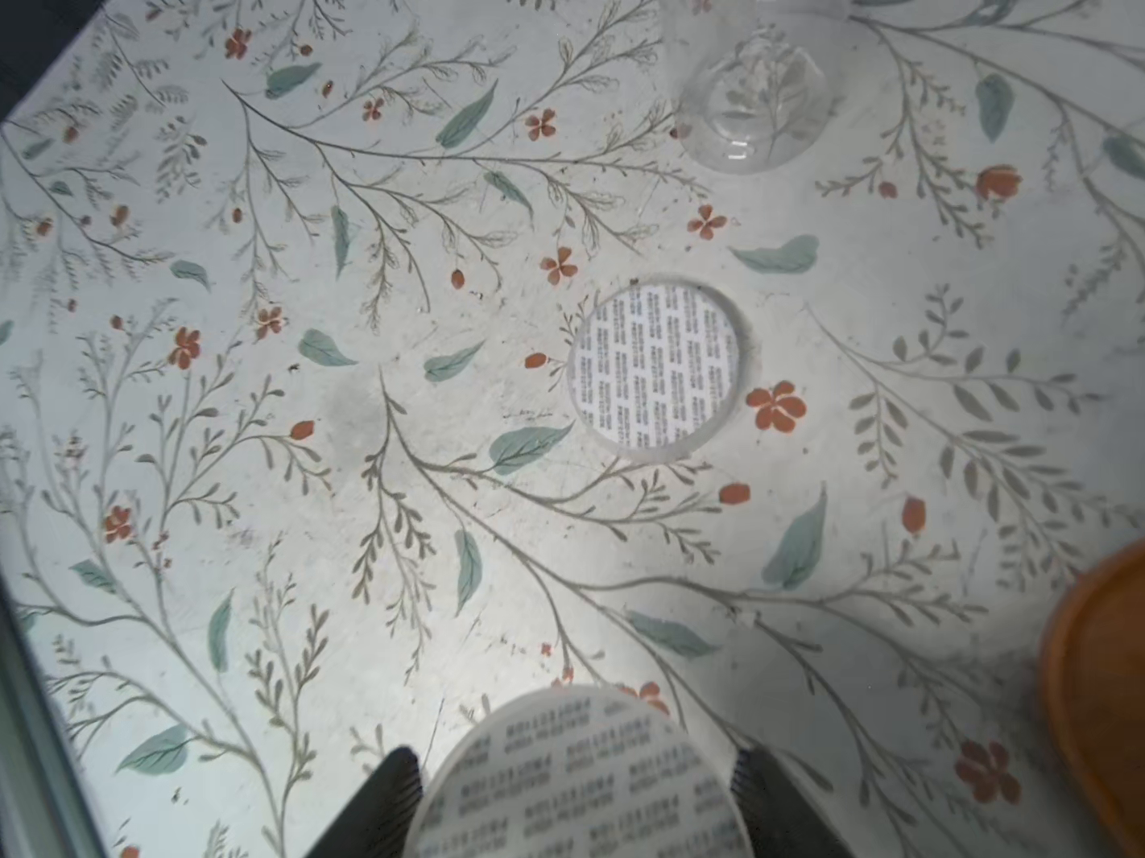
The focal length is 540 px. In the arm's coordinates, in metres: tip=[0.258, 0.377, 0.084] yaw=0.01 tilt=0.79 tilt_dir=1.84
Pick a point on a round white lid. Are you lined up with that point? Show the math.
Round white lid: at (581, 846)
Where the gripper would land if lowered vertically: (588, 782)
Error right in the picture ≈ 0.003 m
Error up in the picture ≈ -0.004 m
Picture right, in the arm's axes = (cos(yaw), sin(yaw)) = (cos(0.01), sin(0.01)) = (1.000, 0.010)
Picture up, in the arm's axes = (-sin(yaw), cos(yaw)) = (-0.010, 1.000)
Move = error right × picture right + error up × picture up = 0.003 × (1.000, 0.010) + (-0.004) × (-0.010, 1.000) = (0.003, -0.004) m
New position = tip + move = (0.258, 0.377) + (0.003, -0.004) = (0.261, 0.373) m
Distance to move = √(0.003² + (-0.004)²) = 0.005 m
Lined up (within 0.02 m)? 0.005 < 0.02, so yes
